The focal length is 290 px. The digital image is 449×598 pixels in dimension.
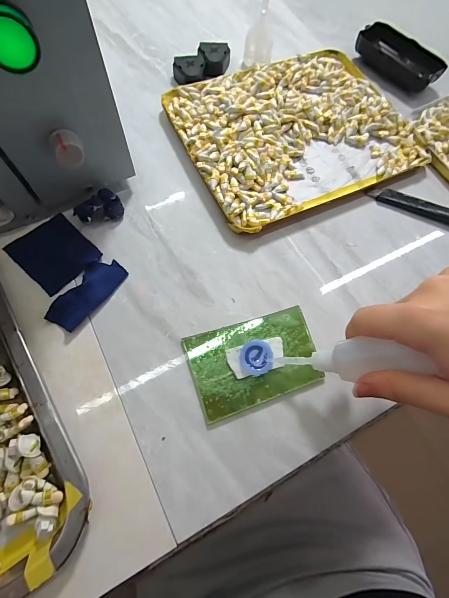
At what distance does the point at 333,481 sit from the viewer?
0.360 meters

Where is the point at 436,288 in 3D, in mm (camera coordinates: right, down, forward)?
(113, -6, 156)

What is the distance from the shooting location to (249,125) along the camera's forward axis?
0.315 m

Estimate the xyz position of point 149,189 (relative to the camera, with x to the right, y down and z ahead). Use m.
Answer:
(-0.075, -0.111, 0.295)

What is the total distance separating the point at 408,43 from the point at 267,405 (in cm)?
47.7

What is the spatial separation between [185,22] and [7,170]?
0.340 meters

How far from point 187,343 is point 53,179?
18.1cm

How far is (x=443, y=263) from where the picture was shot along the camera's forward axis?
11.17 inches

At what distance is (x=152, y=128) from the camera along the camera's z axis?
322 mm

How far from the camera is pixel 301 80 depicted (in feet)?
1.147

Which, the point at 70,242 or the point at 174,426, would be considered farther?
the point at 70,242

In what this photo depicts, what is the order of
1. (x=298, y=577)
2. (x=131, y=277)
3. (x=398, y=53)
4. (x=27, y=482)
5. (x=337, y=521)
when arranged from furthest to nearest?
(x=398, y=53) > (x=337, y=521) > (x=298, y=577) > (x=131, y=277) > (x=27, y=482)

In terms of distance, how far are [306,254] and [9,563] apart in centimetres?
31.7

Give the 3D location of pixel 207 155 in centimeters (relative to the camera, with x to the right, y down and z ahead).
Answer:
(-1.7, -14.4, 29.4)

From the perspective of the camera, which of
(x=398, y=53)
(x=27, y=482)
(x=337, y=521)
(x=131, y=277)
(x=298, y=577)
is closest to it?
(x=27, y=482)

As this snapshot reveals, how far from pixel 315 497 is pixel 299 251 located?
287 mm

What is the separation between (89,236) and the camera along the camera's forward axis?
27.2 centimetres

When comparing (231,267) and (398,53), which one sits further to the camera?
(398,53)

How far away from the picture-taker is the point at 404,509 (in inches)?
37.11

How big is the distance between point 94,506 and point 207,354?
5.12 inches

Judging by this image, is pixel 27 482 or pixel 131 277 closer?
pixel 27 482

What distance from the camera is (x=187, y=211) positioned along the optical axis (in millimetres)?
288

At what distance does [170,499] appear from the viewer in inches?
8.10
